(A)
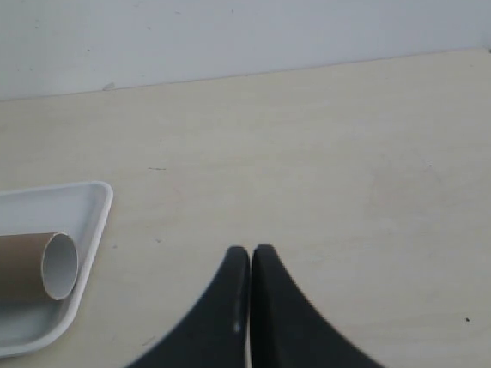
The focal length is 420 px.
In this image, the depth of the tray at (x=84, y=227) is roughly forty-one centimetres.
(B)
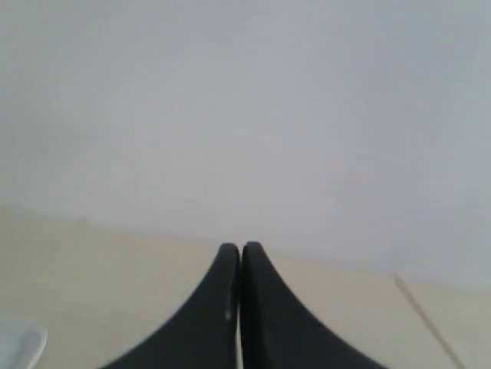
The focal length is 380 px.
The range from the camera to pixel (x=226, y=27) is fifty centimetres.
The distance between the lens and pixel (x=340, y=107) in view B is fifty-four centimetres.
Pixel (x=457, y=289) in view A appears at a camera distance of thirty-one centimetres.
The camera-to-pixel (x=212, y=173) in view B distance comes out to fifty-seven centimetres.
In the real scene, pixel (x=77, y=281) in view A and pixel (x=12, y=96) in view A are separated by forty-five centimetres, point to point.
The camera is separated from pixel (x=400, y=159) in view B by fifty-six centimetres.
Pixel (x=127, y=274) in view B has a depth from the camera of fifty-one centimetres.
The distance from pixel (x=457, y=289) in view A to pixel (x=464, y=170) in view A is fifteen centimetres.
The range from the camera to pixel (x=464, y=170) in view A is forty-one centimetres.
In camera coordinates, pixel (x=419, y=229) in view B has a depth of sixty centimetres.
